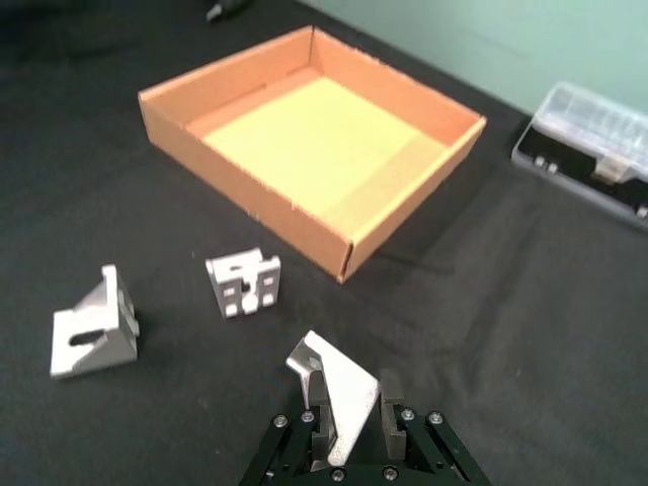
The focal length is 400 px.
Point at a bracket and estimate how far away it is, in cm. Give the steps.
Location: (244, 278)
Edges: (214, 289), (279, 274)
Apparent span = sqrt((279 - 214)^2 + (289 - 274)^2) = 67 px
Real span ≈ 3.6 cm
Depth = focal length * real span / apparent span = 400 * 3.6 / 67 = 21.5 cm
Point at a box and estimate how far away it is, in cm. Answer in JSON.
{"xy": [320, 139], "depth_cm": 35.2}
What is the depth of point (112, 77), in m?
0.365
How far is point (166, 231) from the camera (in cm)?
26.7
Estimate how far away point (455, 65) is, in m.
0.730
